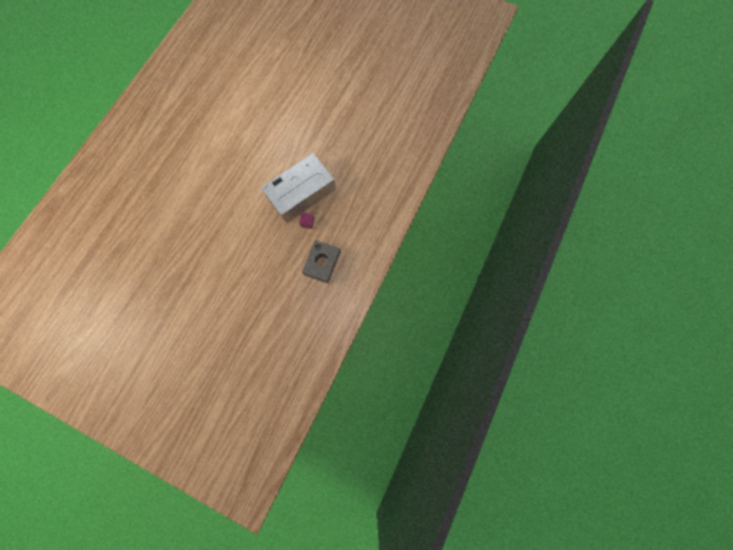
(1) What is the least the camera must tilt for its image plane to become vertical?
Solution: 76°.
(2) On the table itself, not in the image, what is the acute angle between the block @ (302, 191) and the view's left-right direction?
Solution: 37°.
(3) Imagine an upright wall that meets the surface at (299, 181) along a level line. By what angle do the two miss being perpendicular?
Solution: 5°.
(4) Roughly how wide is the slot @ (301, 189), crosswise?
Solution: 1.3 inches.
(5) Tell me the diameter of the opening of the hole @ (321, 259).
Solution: 1.4 inches.
